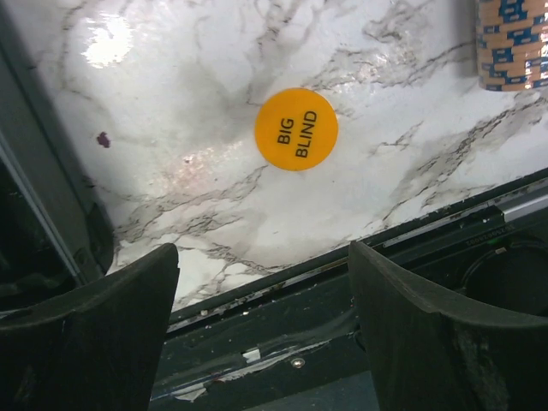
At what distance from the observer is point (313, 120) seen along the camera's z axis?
0.638ft

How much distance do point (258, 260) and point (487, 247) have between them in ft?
0.540

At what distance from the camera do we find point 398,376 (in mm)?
90

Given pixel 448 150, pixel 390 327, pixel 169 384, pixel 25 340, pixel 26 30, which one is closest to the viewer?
pixel 25 340

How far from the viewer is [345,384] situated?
0.329 metres

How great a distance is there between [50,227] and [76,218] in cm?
2.1

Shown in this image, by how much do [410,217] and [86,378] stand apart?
0.211m

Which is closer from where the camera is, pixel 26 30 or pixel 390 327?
pixel 390 327

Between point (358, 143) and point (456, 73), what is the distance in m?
0.065

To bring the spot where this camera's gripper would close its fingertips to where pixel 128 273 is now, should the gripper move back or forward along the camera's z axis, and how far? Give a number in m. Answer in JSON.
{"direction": "back", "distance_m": 0.043}

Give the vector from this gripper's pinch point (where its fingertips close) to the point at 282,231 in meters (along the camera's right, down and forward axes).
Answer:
(0.010, -0.003, 0.087)

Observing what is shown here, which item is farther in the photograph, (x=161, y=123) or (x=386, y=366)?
(x=161, y=123)

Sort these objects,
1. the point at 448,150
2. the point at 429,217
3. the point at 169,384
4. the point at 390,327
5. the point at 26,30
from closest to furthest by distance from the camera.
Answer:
1. the point at 390,327
2. the point at 26,30
3. the point at 448,150
4. the point at 429,217
5. the point at 169,384

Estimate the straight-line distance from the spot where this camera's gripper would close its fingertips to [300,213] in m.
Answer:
0.084

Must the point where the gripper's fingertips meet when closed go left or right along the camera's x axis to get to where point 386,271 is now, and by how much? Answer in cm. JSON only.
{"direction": "right", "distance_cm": 4.0}

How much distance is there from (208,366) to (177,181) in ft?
0.629

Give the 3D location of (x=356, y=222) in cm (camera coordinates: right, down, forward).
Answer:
(5.6, 1.0, 23.4)

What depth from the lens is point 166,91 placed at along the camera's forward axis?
18.5 centimetres

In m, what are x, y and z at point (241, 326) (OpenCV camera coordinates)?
(-0.030, 0.102, 0.286)

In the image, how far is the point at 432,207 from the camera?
23.0 cm

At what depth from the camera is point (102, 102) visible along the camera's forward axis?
187 millimetres

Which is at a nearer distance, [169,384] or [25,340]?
[25,340]

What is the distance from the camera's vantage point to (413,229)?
24.0 cm

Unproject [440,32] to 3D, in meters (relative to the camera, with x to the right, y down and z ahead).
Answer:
(0.086, -0.092, 0.174)

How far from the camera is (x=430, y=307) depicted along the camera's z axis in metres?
0.076

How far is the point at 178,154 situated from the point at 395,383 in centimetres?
16.6

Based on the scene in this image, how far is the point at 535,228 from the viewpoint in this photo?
0.233 m
